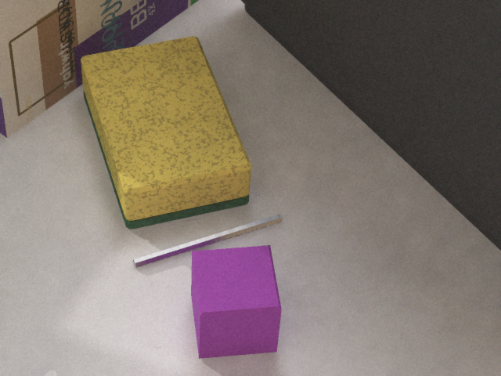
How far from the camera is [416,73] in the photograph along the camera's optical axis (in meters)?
0.621

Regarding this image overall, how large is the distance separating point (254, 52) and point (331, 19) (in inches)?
3.55

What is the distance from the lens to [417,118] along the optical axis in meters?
0.652

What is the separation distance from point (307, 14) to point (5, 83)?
0.538ft

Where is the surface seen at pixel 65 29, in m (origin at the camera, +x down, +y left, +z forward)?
(-0.084, 0.098, 0.685)

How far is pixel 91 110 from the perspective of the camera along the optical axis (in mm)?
697

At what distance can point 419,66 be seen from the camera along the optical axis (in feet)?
2.017

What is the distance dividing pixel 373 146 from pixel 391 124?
2.4 centimetres

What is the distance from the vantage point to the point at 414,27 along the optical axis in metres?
0.594

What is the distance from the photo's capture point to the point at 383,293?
0.643 m

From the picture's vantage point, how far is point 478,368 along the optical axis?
617 millimetres

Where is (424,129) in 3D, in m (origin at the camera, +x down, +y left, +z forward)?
(-0.030, -0.088, 0.653)

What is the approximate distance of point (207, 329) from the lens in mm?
594

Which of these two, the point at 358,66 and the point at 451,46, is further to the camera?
the point at 358,66

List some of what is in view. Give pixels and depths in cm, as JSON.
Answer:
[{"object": "sponge", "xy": [165, 132], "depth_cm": 66.5}]

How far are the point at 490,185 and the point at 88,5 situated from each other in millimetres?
234

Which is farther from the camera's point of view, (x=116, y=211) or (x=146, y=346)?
(x=116, y=211)
